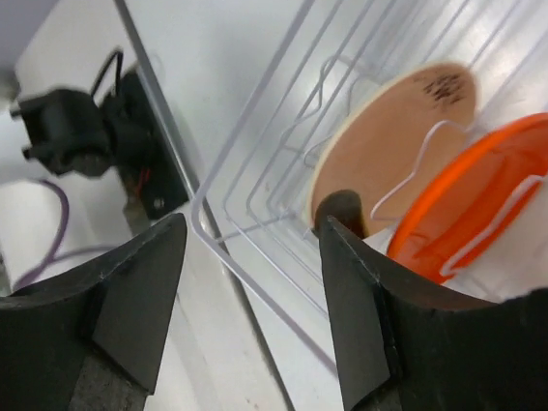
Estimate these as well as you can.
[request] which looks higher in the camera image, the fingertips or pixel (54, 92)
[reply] Pixel (54, 92).
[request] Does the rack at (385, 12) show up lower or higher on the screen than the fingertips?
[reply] Higher.
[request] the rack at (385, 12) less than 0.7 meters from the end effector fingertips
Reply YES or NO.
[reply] YES.
